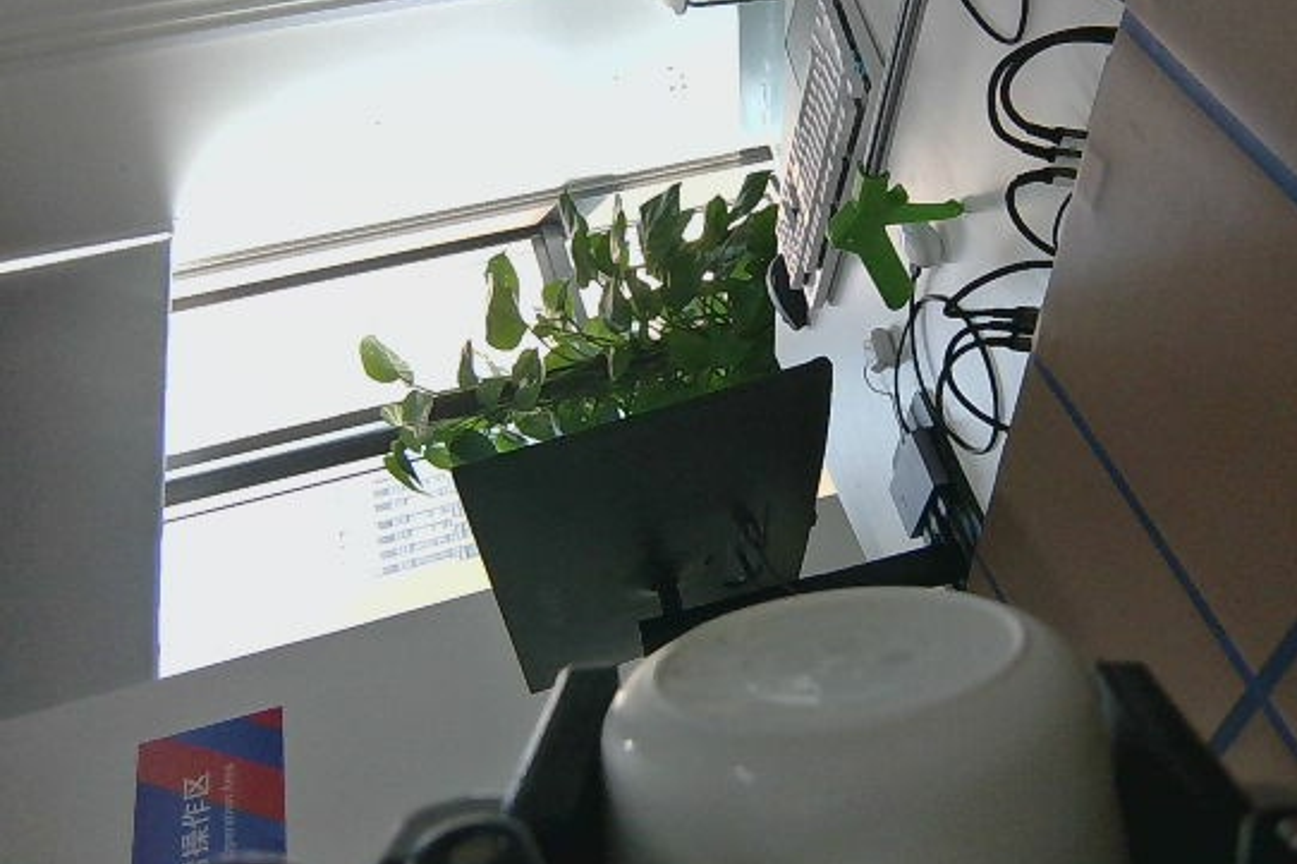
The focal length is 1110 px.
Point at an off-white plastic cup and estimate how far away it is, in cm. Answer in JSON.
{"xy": [869, 735], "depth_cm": 10.9}
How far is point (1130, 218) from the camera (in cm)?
56.2
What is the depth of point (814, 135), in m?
1.187
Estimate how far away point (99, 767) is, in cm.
226.2
